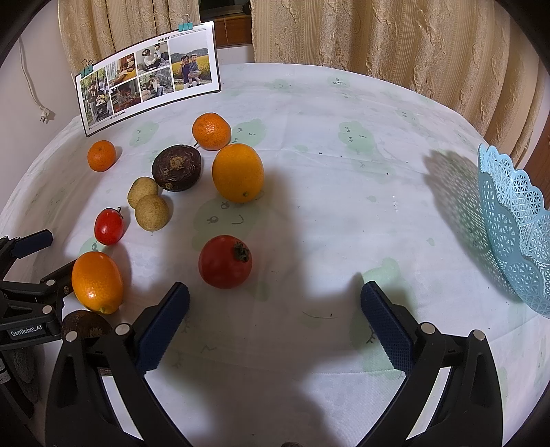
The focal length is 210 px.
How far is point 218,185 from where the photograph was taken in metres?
0.14

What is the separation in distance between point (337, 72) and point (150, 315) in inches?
18.49

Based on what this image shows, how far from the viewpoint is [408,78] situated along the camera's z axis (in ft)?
1.41

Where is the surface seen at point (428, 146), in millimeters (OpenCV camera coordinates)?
(207, -105, 211)

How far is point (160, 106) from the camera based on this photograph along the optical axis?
29.5 cm

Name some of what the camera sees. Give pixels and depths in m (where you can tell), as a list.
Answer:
- round table (344,193): 0.157 m
- red tomato (225,262): 0.100 m
- dark passion fruit (177,167): 0.151 m
- blue lace basket (516,227)
- dark brown fruit (84,323)
- tangerine (210,131): 0.173 m

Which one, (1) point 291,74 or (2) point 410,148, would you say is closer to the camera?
(2) point 410,148

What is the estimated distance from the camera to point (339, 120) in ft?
0.76

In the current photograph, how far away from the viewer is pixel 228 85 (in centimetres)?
32.4

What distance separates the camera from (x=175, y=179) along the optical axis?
15.0 cm

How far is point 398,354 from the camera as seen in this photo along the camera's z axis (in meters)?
0.06

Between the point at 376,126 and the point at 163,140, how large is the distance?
26.9 centimetres

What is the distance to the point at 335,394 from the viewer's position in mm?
79

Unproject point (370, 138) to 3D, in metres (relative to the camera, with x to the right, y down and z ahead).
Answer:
(0.111, -0.099, 0.209)

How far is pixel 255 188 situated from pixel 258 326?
0.283ft

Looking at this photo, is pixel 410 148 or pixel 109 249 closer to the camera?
pixel 109 249

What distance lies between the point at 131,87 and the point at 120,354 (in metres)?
0.41

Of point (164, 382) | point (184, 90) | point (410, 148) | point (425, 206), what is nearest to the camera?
point (164, 382)
